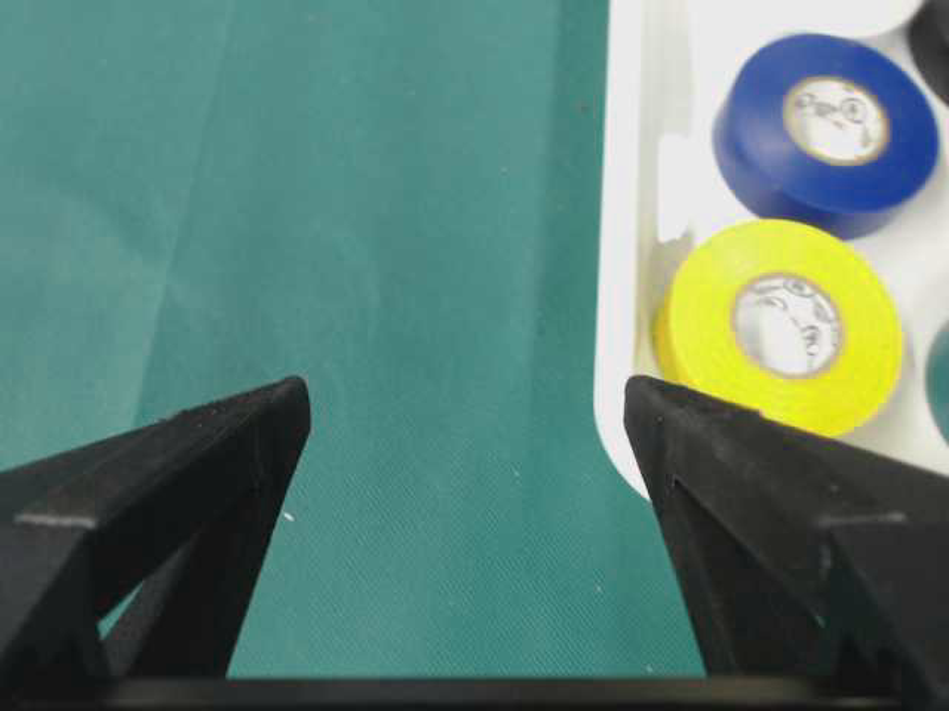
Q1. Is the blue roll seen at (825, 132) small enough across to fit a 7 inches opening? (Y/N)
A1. Y.

